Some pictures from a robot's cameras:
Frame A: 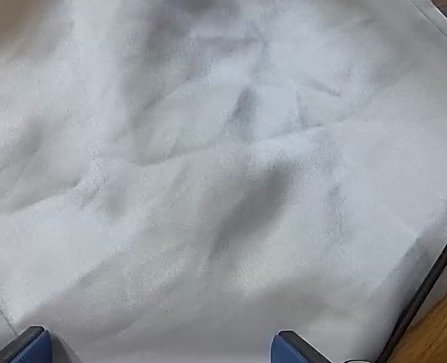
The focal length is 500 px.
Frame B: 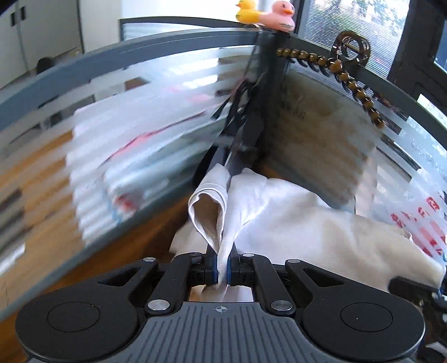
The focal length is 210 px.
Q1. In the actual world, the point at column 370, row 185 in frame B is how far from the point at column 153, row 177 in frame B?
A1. 27.7 cm

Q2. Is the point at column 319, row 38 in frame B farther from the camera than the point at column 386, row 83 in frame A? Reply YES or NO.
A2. YES

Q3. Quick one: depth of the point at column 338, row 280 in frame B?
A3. 6.9 cm

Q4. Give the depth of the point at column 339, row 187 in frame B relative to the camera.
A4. 26.4 cm

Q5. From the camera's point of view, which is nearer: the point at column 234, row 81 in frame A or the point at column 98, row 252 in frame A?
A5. the point at column 98, row 252 in frame A

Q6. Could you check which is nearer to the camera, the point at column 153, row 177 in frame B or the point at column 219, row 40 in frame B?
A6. the point at column 219, row 40 in frame B

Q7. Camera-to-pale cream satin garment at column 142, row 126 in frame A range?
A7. 17.2 cm

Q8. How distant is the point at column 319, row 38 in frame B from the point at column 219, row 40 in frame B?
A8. 109.5 cm

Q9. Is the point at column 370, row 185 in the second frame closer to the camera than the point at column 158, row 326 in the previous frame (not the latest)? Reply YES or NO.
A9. NO

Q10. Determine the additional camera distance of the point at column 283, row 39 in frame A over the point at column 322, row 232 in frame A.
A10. 3.2 cm

